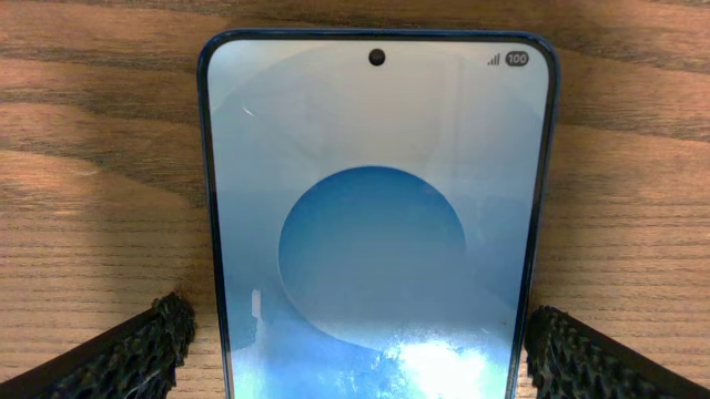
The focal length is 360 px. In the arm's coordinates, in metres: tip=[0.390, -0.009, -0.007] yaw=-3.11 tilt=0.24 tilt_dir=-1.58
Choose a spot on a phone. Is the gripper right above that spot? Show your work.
Phone: pixel (372, 222)
Where the gripper would land: (354, 327)
Error right in the image ~ 0.004 m
Error up in the image ~ 0.030 m
Image right, in the arm's axes = (cos(yaw), sin(yaw)) = (cos(-3.11), sin(-3.11)) = (-1.000, -0.032)
Image up, in the arm's axes = (-sin(yaw), cos(yaw)) = (0.032, -1.000)
Move = error right * image right + error up * image up = 0.004 * (-1.000, -0.032) + 0.030 * (0.032, -1.000) = (-0.003, -0.030) m
Target = tip + move = (0.390, -0.009) + (-0.003, -0.030) = (0.387, -0.039) m
Length of the move = sqrt((-0.003)**2 + (-0.030)**2) = 0.030 m
Lined up (within 0.02 m)? 0.030 >= 0.02, so no
